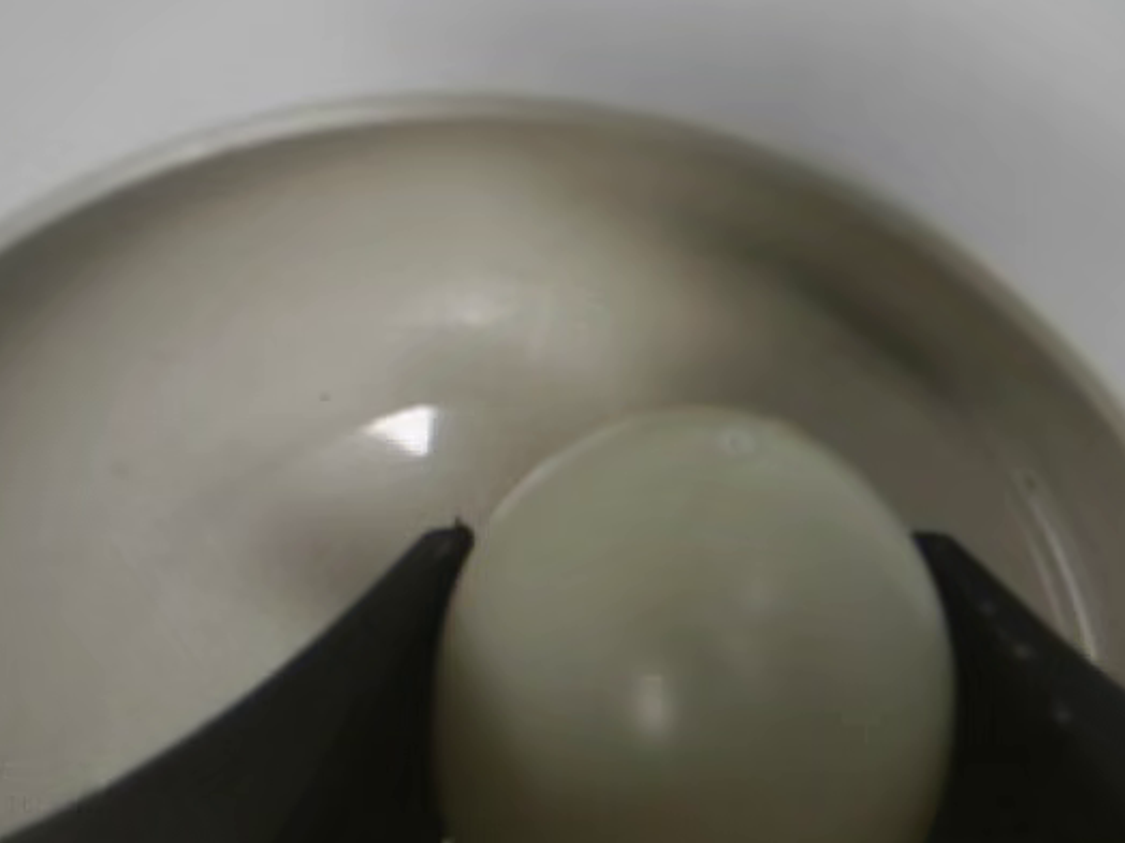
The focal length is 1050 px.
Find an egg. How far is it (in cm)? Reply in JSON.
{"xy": [696, 661], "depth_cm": 8.8}
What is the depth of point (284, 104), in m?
0.170
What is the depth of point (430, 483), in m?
0.157
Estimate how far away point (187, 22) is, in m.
0.168
